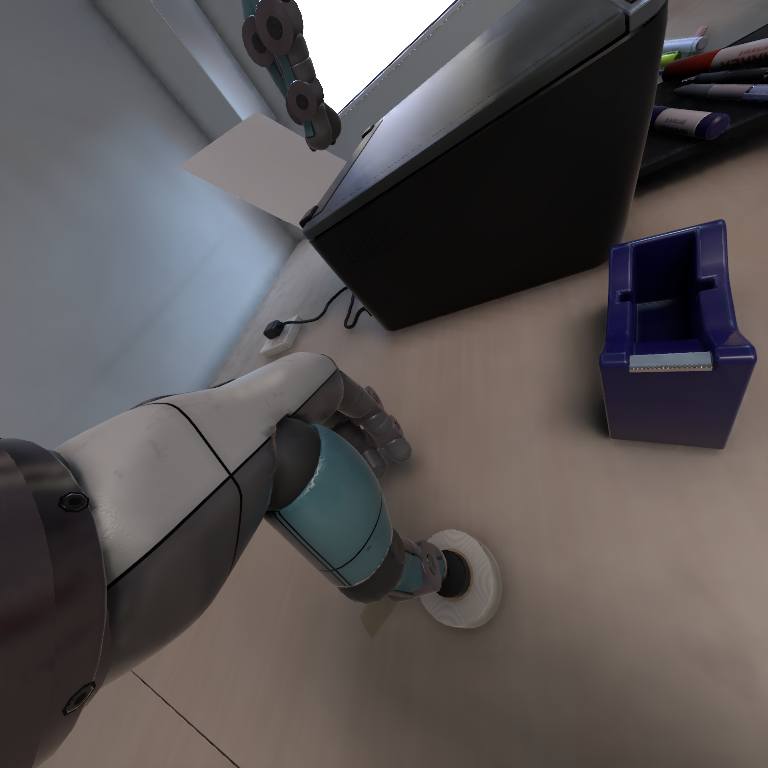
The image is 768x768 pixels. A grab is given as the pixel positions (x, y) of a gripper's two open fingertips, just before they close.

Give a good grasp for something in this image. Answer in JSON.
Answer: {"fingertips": [[587, 339], [760, 325]]}

